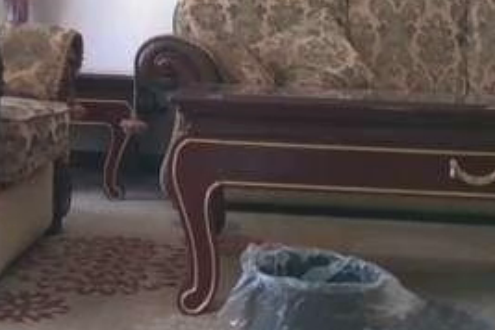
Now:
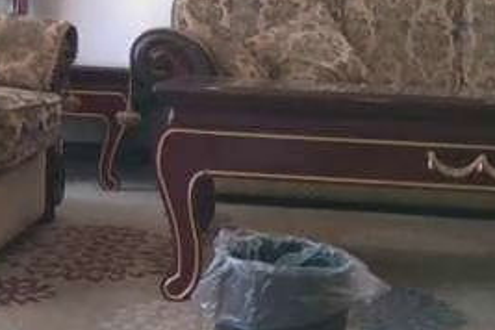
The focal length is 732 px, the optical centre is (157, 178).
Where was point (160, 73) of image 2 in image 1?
[166, 80]
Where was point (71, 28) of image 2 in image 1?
[77, 36]
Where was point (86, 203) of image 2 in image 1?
[92, 213]
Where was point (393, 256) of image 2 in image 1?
[405, 264]
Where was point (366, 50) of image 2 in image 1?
[371, 56]
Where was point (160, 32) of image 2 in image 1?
[164, 39]
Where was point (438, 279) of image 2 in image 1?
[456, 288]
